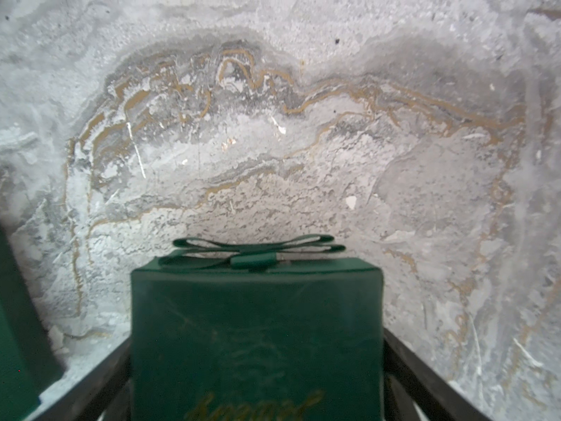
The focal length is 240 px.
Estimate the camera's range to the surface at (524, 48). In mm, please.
128 millimetres
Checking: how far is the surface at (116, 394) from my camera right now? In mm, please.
69 millimetres
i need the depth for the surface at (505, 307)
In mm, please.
122 millimetres
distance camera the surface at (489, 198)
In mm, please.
124 millimetres
